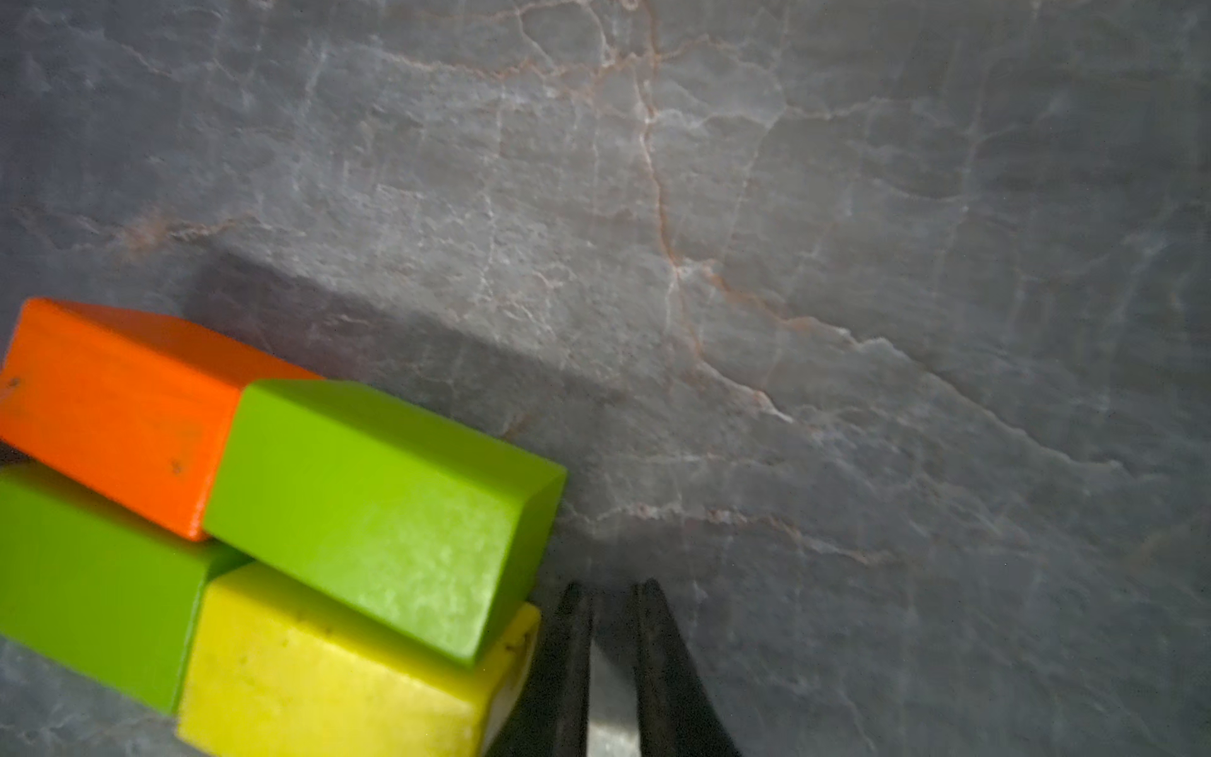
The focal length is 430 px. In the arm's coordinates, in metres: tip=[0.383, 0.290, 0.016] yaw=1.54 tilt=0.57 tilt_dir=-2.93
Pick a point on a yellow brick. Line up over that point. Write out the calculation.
Yellow brick: pixel (304, 682)
Spot straight below the gripper: (611, 603)
Gap right in the picture ≈ -0.051 m
Gap up in the picture ≈ -0.004 m
Picture right, in the arm's axes = (cos(yaw), sin(yaw)) = (cos(1.54), sin(1.54)) = (0.031, 1.000)
Picture up, in the arm's axes = (-sin(yaw), cos(yaw)) = (-1.000, 0.031)
Move = gap right × picture right + gap up × picture up = -0.051 × (0.031, 1.000) + (-0.004) × (-1.000, 0.031) = (0.002, -0.051) m
Goal = tip + move = (0.383, 0.290) + (0.002, -0.051) = (0.385, 0.239) m
Distance to move = √(0.002² + (-0.051)²) = 0.051 m
Lined up to begin with (within 0.02 m)? 0.051 ≥ 0.02, so no
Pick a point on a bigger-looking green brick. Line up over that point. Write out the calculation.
Bigger-looking green brick: pixel (385, 503)
Spot straight below the gripper: (611, 603)
Gap right in the picture ≈ -0.037 m
Gap up in the picture ≈ 0.026 m
Picture right, in the arm's axes = (cos(yaw), sin(yaw)) = (cos(1.54), sin(1.54)) = (0.031, 1.000)
Picture up, in the arm's axes = (-sin(yaw), cos(yaw)) = (-1.000, 0.031)
Move = gap right × picture right + gap up × picture up = -0.037 × (0.031, 1.000) + 0.026 × (-1.000, 0.031) = (-0.027, -0.036) m
Goal = tip + move = (0.383, 0.290) + (-0.027, -0.036) = (0.356, 0.254) m
Distance to move = √((-0.027)² + (-0.036)²) = 0.045 m
Lined up to begin with (within 0.02 m)? 0.045 ≥ 0.02, so no
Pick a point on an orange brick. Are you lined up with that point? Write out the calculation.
Orange brick: pixel (120, 385)
Spot straight below the gripper: (611, 603)
Gap right in the picture ≈ -0.095 m
Gap up in the picture ≈ 0.046 m
Picture right, in the arm's axes = (cos(yaw), sin(yaw)) = (cos(1.54), sin(1.54)) = (0.031, 1.000)
Picture up, in the arm's axes = (-sin(yaw), cos(yaw)) = (-1.000, 0.031)
Move = gap right × picture right + gap up × picture up = -0.095 × (0.031, 1.000) + 0.046 × (-1.000, 0.031) = (-0.049, -0.094) m
Goal = tip + move = (0.383, 0.290) + (-0.049, -0.094) = (0.334, 0.196) m
Distance to move = √((-0.049)² + (-0.094)²) = 0.106 m
Lined up (within 0.02 m)? 0.106 ≥ 0.02, so no
